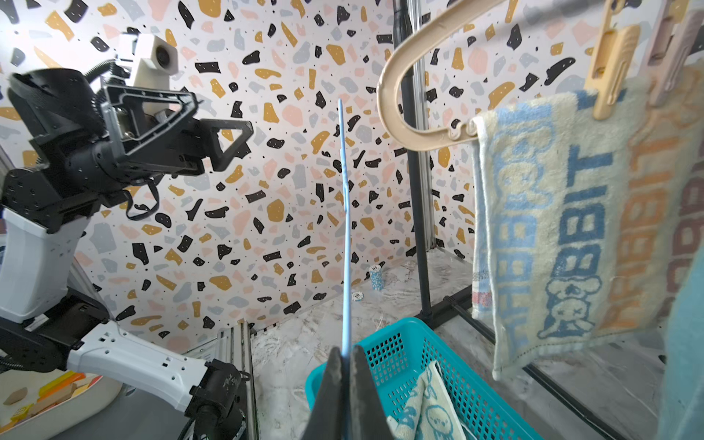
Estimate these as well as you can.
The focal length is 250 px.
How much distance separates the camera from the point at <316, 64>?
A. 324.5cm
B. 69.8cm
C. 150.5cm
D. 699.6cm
B. 69.8cm
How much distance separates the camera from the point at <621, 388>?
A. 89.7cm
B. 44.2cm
B. 44.2cm
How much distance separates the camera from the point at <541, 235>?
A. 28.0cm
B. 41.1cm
A. 28.0cm
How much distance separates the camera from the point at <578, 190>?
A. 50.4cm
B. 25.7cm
B. 25.7cm
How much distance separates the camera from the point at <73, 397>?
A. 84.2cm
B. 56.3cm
B. 56.3cm
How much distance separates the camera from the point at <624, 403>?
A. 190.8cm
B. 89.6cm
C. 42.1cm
C. 42.1cm
